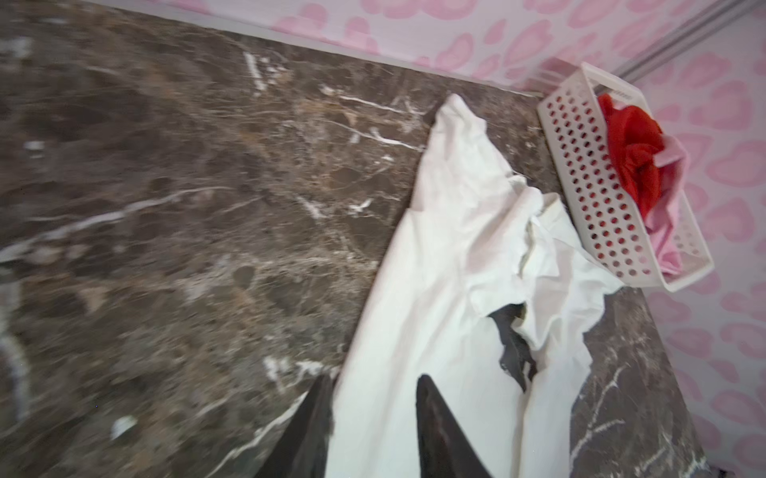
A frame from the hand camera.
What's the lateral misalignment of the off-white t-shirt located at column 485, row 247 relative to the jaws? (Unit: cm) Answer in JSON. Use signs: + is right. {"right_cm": 13.3}
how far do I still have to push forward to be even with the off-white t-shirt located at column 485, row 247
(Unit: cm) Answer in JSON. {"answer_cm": 21.9}
